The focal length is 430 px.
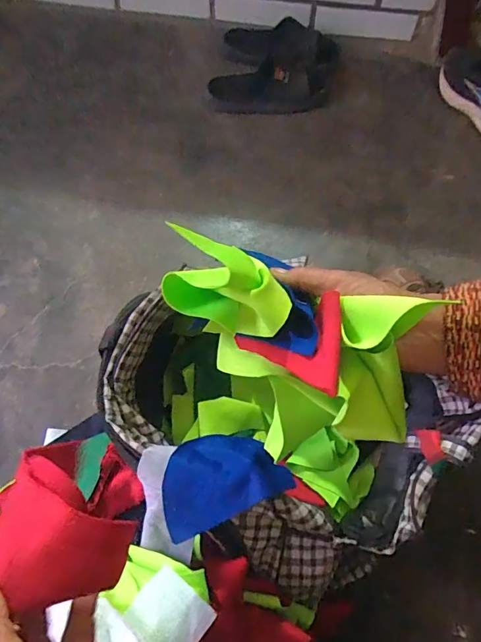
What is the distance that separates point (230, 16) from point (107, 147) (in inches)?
18.81

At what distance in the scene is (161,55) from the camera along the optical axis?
1.04 meters

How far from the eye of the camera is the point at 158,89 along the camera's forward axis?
1.01 metres

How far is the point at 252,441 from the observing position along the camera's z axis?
1.768ft

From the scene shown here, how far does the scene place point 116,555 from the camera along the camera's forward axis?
23.6cm

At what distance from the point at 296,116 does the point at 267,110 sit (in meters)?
0.07

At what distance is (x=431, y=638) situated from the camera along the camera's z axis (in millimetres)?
582

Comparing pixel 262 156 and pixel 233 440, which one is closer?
pixel 233 440

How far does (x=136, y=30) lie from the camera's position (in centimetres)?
106.6

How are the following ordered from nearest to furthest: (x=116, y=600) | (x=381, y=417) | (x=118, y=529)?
(x=118, y=529), (x=381, y=417), (x=116, y=600)

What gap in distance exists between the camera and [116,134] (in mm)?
955

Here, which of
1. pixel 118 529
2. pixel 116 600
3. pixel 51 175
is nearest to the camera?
pixel 118 529

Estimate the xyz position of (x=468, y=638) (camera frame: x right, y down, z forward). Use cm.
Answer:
(30.6, 42.5, 58.1)

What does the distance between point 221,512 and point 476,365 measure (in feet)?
1.00

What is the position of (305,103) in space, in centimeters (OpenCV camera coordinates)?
(14.6, -49.1, 97.7)

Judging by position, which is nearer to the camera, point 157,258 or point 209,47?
point 157,258

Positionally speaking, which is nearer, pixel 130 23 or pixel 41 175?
pixel 41 175

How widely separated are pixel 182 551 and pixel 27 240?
641mm

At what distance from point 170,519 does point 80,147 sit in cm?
81.0

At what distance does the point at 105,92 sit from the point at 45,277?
497mm

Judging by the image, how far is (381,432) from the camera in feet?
1.04

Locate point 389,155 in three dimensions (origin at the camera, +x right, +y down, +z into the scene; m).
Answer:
(0.312, -0.345, 0.907)

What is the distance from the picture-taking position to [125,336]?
541 millimetres
